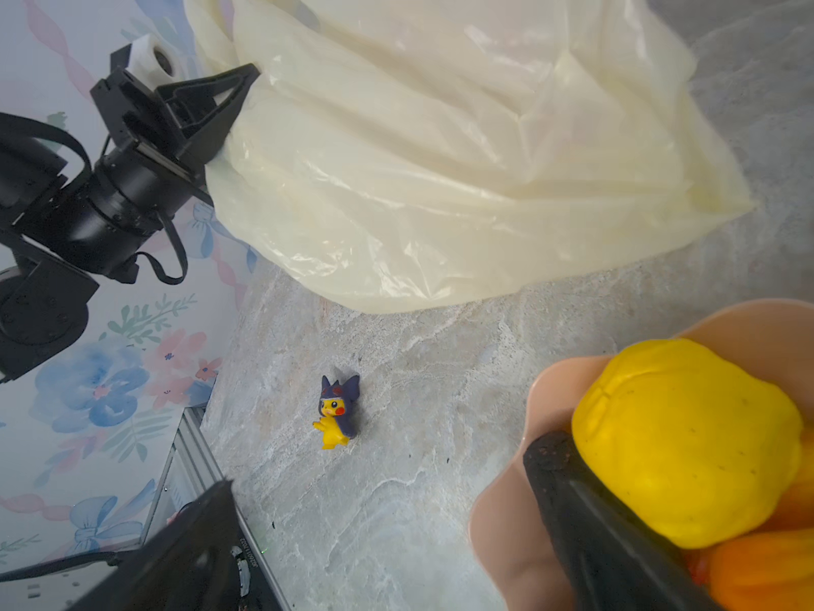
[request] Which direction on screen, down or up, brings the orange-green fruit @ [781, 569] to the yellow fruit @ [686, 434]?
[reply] Up.
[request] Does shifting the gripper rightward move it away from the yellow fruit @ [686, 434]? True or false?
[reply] False.
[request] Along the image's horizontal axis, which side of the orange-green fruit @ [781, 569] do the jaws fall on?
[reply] Left.
